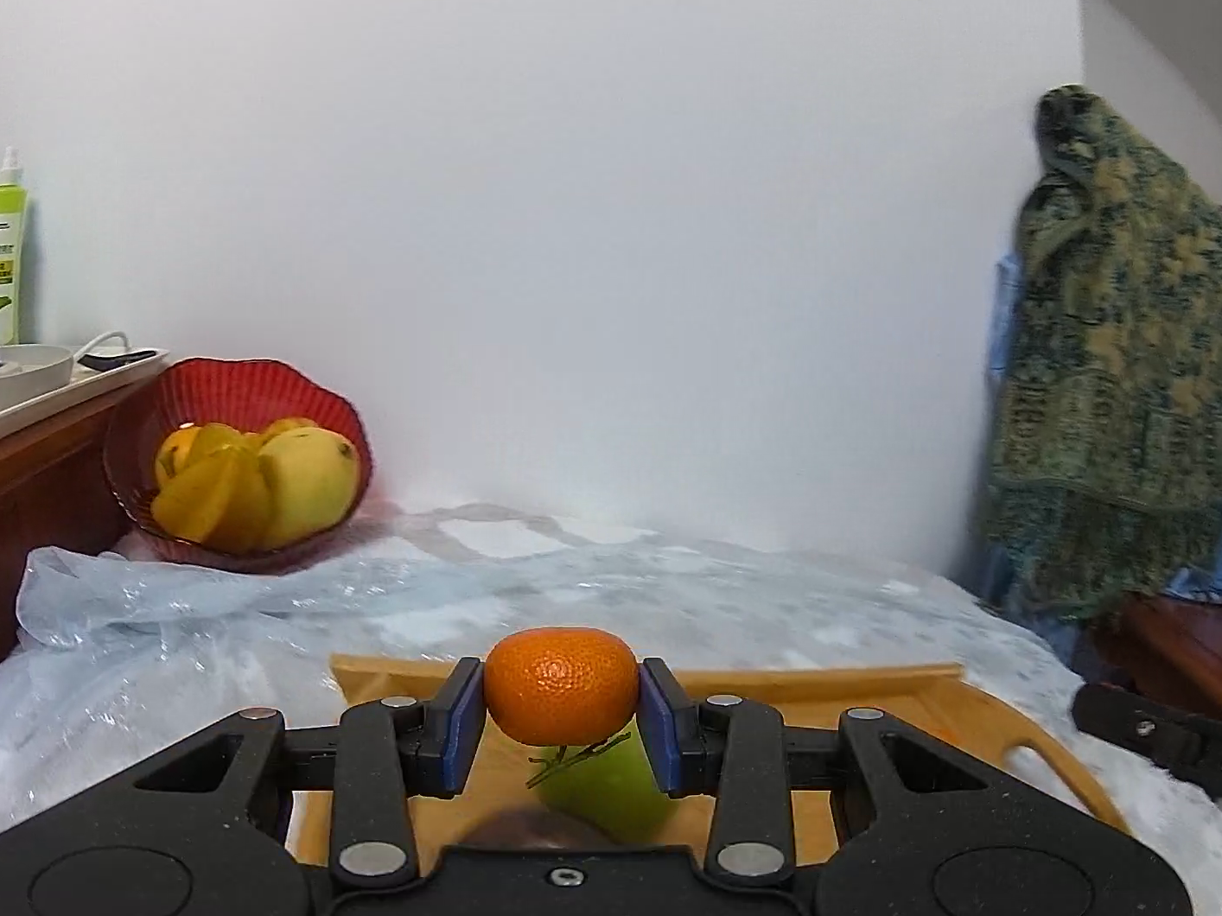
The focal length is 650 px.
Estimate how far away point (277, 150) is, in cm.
49.5
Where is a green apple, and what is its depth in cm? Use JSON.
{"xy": [613, 789], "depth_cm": 21.0}
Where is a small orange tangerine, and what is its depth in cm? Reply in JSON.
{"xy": [559, 696], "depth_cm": 13.0}
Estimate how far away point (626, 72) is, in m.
0.51
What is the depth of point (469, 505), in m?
0.63
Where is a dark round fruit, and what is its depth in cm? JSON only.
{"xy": [533, 831], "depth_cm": 18.1}
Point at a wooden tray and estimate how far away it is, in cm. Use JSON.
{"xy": [828, 683], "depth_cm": 34.0}
